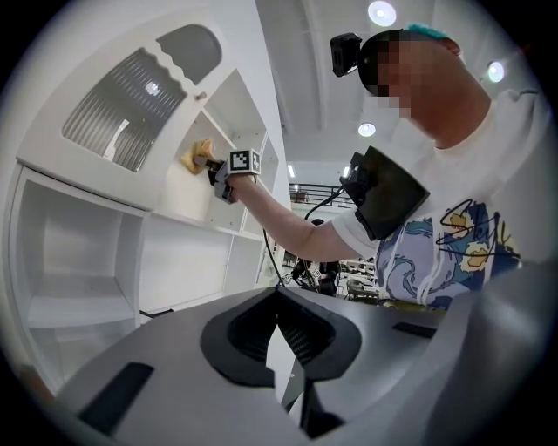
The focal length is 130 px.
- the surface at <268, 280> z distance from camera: 149.3 cm
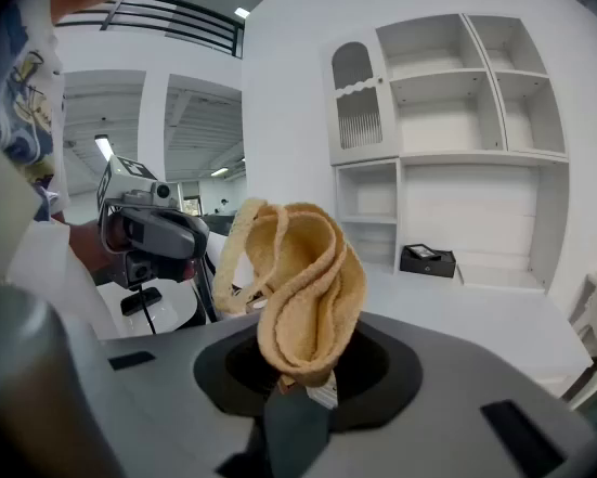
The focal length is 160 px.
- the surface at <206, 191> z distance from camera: 460.9 cm
